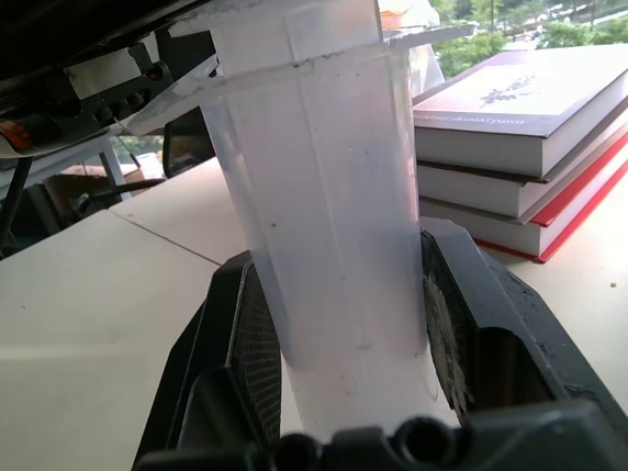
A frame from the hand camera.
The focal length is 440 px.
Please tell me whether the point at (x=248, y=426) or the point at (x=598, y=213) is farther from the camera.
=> The point at (x=598, y=213)
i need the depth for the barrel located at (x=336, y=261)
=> 79 millimeters
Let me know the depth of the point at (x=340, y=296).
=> 83 millimeters
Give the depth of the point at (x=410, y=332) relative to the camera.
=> 89 millimeters
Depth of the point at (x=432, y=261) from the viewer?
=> 82 millimeters
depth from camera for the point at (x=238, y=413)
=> 64 millimeters
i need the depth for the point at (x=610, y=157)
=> 368 millimeters
